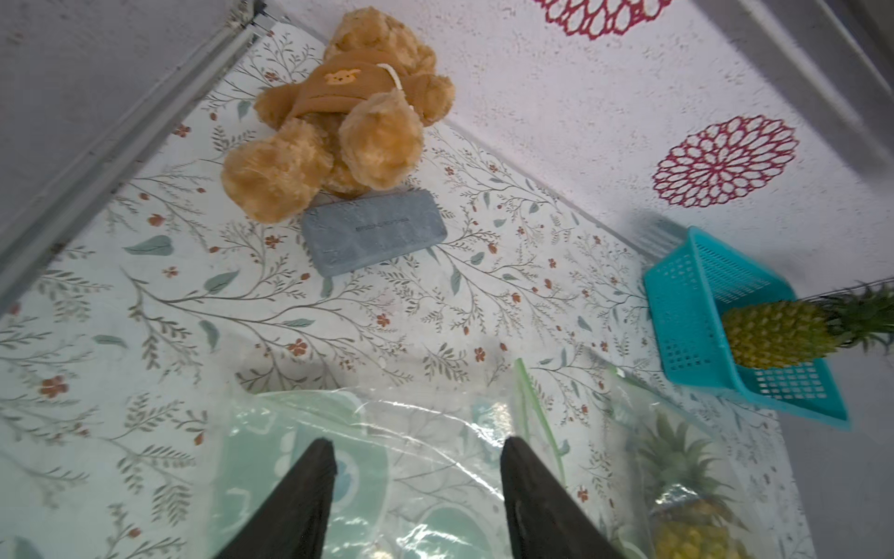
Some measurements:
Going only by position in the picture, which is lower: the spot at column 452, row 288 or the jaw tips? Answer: the jaw tips
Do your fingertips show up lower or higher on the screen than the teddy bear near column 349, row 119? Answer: lower
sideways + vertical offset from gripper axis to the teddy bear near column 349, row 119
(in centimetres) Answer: left: 5.9cm; up: 8.1cm
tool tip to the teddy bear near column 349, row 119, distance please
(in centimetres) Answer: 23.1cm
